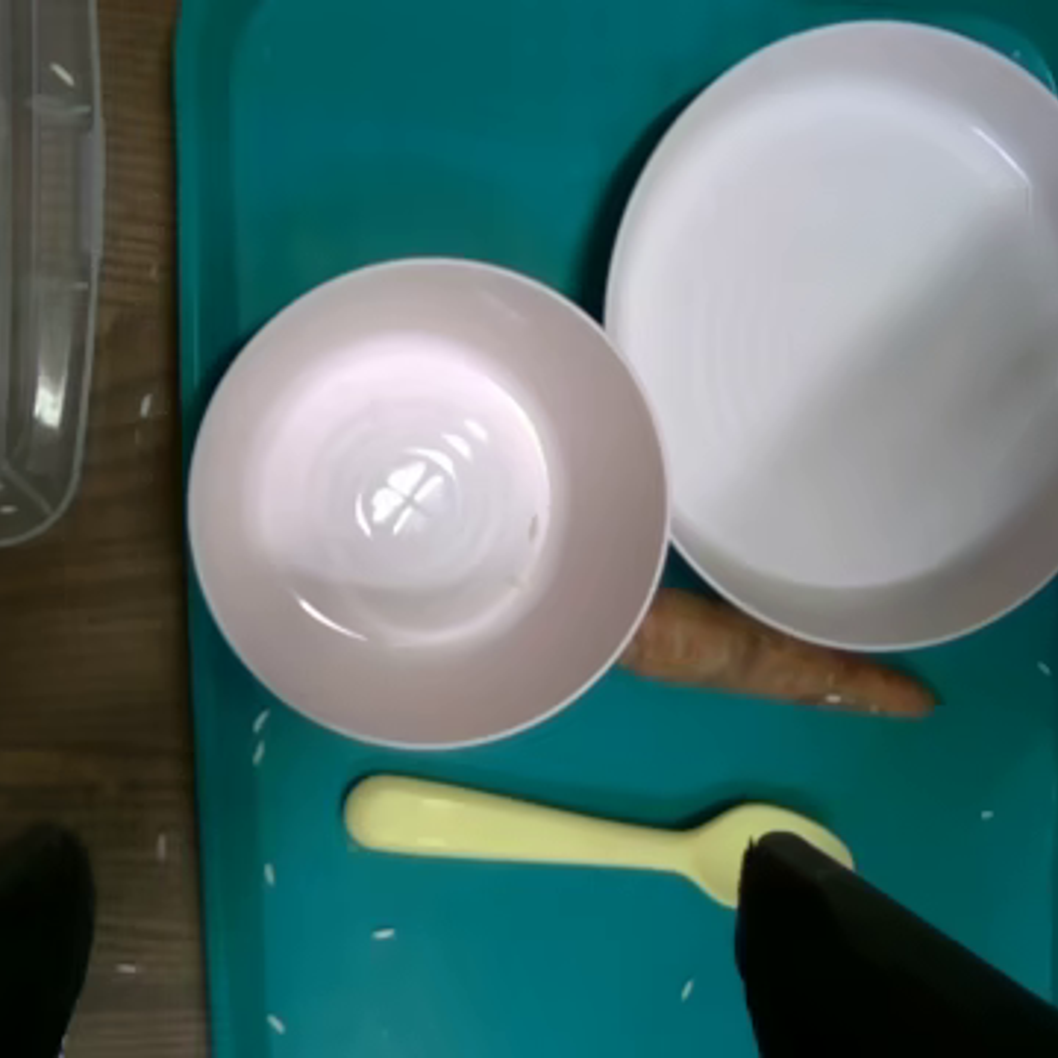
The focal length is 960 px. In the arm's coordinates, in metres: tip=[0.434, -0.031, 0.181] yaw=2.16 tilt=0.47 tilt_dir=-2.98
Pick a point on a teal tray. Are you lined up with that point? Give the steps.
Teal tray: at (433, 127)
Going straight down, the gripper lands at: (293, 641)
Error right in the image ~ 0.041 m
Error up in the image ~ 0.144 m
Image right, in the arm's axes = (cos(yaw), sin(yaw)) = (cos(2.16), sin(2.16)) = (-0.556, 0.831)
Image up, in the arm's axes = (-sin(yaw), cos(yaw)) = (-0.831, -0.556)
Move = error right * image right + error up * image up = 0.041 * (-0.556, 0.831) + 0.144 * (-0.831, -0.556) = (-0.142, -0.046) m
Target = tip + move = (0.434, -0.031) + (-0.142, -0.046) = (0.292, -0.077) m
Distance to move = sqrt((-0.142)**2 + (-0.046)**2) = 0.149 m
Lined up (within 0.02 m)? 0.149 >= 0.02, so no
